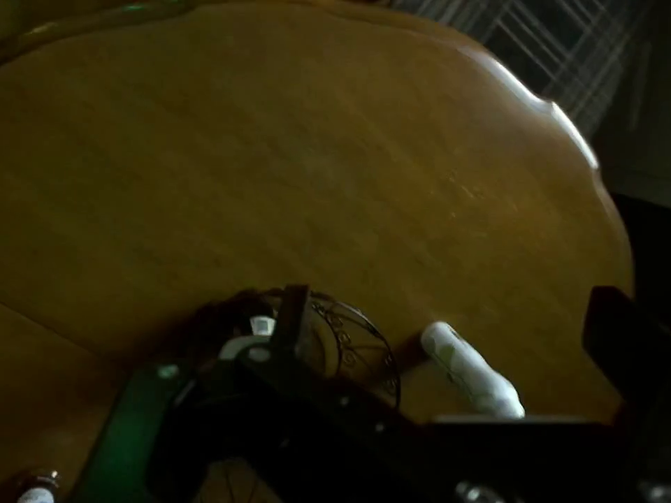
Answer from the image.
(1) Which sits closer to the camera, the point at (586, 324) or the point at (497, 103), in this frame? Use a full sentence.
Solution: Of the point at (586, 324) and the point at (497, 103), the camera is closer to the point at (586, 324).
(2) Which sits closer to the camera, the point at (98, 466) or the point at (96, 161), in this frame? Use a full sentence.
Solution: Of the point at (98, 466) and the point at (96, 161), the camera is closer to the point at (98, 466).
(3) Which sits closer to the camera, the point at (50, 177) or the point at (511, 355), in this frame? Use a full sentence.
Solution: Of the point at (50, 177) and the point at (511, 355), the camera is closer to the point at (50, 177).
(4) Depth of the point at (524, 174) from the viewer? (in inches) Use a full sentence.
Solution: In camera coordinates, the point at (524, 174) has a depth of 26 in.
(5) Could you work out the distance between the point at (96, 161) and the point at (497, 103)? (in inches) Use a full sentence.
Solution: Going straight from the point at (96, 161) to the point at (497, 103) covers 18 in.
